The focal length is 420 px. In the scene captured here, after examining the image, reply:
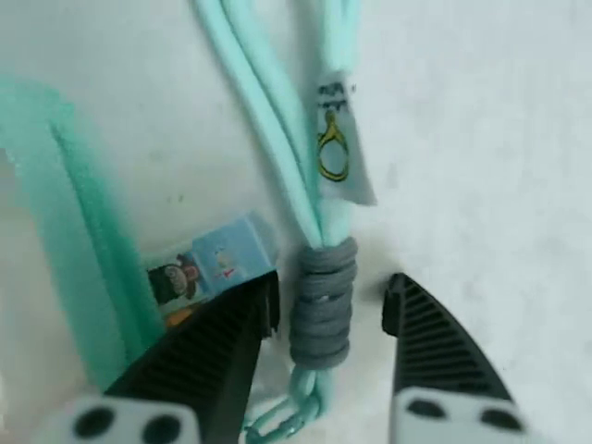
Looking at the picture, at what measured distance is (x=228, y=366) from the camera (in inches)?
3.61

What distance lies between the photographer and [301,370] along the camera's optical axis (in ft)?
0.44

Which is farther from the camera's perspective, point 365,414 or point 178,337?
point 365,414

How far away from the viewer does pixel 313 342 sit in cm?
12.5

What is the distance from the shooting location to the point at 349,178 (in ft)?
0.38

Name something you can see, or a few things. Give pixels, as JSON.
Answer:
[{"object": "pouch cord", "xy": [269, 121]}]

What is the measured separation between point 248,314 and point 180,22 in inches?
2.99

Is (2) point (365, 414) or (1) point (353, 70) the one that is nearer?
(1) point (353, 70)

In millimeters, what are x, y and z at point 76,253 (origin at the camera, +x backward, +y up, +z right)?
(-116, -9, -63)

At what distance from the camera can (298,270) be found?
13.3cm

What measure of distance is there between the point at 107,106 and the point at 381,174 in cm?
7.9

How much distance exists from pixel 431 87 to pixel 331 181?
37 millimetres

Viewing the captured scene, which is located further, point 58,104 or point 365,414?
point 365,414

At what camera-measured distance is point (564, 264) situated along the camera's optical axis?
0.417 feet

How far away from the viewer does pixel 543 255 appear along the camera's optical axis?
12.7cm

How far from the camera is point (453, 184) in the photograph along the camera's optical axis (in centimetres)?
12.1

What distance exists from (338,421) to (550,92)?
0.409ft

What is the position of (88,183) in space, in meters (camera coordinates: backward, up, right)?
(-0.119, 0.011, -0.062)
